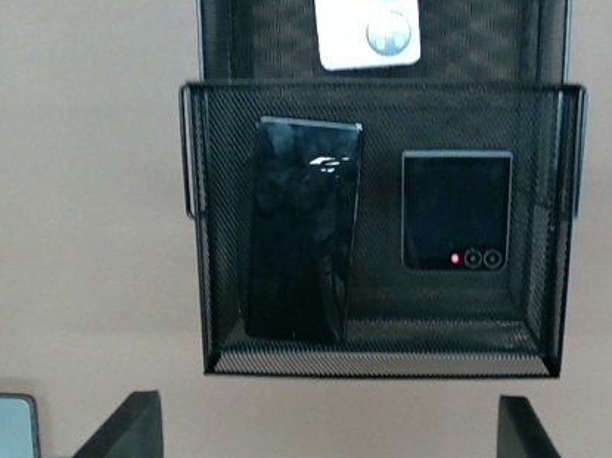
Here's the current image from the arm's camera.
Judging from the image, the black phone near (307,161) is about 155 mm long.
